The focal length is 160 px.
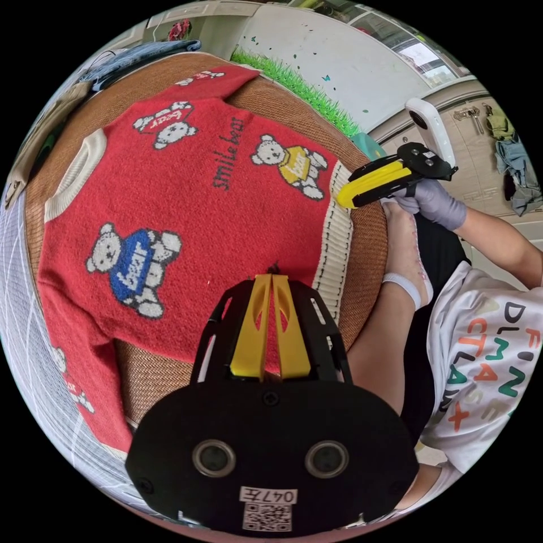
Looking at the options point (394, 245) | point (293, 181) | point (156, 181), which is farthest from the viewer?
point (394, 245)

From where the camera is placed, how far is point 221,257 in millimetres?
257

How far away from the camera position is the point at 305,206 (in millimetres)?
310

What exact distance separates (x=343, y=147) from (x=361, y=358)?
0.603m

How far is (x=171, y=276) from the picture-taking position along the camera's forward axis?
0.227 m

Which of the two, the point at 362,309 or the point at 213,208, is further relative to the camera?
the point at 362,309

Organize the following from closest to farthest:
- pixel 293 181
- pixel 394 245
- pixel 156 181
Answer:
pixel 156 181 → pixel 293 181 → pixel 394 245

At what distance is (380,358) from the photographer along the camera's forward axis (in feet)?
1.013

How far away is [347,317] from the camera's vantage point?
0.357 metres

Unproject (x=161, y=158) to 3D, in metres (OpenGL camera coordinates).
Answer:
(-0.215, 0.228, -0.210)

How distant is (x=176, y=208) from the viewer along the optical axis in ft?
0.754

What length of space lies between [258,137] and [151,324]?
430 millimetres

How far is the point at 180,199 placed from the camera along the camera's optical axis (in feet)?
0.759

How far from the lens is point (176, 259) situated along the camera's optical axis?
0.231m

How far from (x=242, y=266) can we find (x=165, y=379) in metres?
0.267

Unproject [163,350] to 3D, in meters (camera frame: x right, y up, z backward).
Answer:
(-0.182, -0.123, -0.212)

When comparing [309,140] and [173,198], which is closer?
[173,198]

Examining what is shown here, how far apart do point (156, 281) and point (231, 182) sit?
21.9 cm

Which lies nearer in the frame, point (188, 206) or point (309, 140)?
point (188, 206)

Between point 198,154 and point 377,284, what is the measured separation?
538 millimetres

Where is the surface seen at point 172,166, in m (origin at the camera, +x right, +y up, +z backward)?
(-0.189, 0.209, -0.220)

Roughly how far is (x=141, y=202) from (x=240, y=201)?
18.3 cm

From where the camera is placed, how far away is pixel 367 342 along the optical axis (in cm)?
35.2
